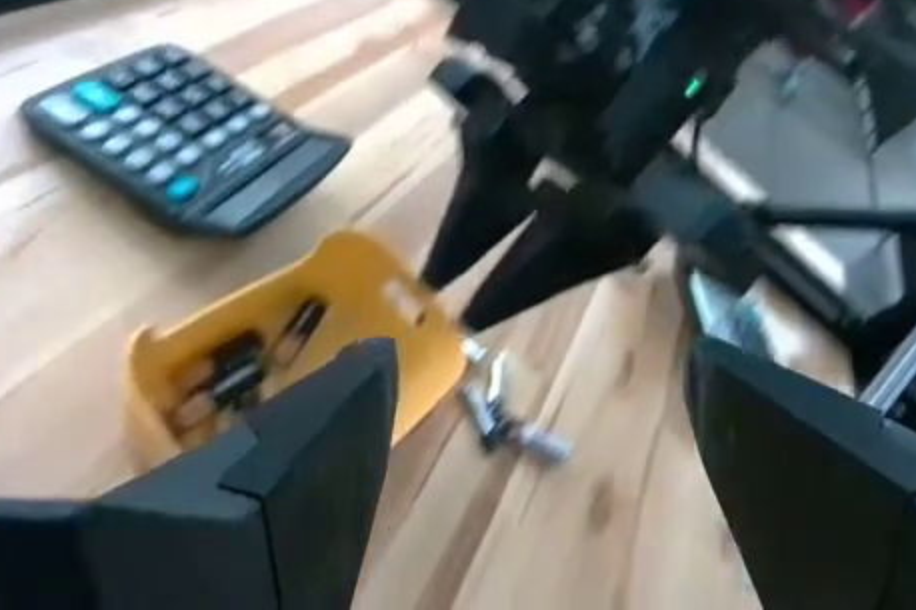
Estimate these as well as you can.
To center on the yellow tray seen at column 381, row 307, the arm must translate left.
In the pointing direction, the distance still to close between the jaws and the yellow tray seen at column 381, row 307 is 24.5 centimetres.
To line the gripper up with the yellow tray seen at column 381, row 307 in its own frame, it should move 7.4 centimetres to the left and 10.0 centimetres down.
